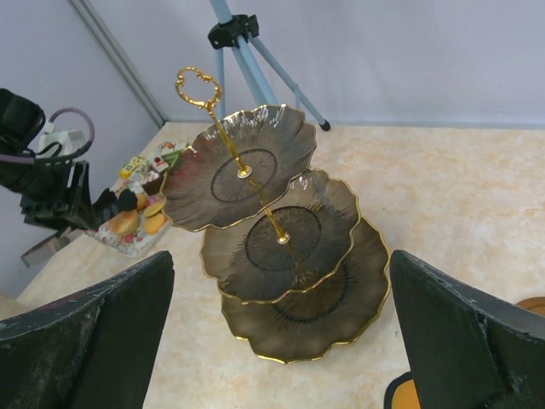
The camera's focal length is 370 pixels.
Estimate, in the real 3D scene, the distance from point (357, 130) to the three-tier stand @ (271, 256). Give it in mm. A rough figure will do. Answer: approximately 396 millimetres
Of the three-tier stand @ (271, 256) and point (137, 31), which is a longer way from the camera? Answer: point (137, 31)
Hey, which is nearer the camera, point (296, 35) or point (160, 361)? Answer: point (160, 361)
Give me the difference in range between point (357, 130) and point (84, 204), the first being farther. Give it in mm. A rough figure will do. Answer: approximately 123 millimetres
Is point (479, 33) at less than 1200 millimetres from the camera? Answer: yes
